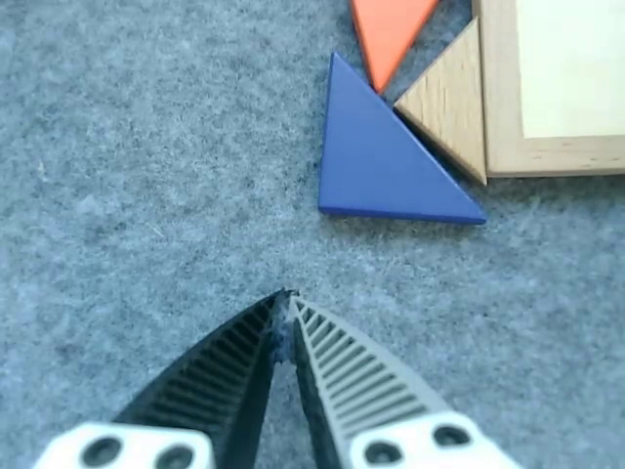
1. Check whether the distance from the camera to the large dark blue triangle at <376, 157> is below 20 cm. True or false?
True
2. How far apart, point to point, are the large dark blue triangle at <376, 157> and the small plain wooden triangle at <451, 103>?
2.5 cm
3. Depth-wise, which is further back, pixel <239, 368> or pixel <531, 31>?
Pixel <531, 31>
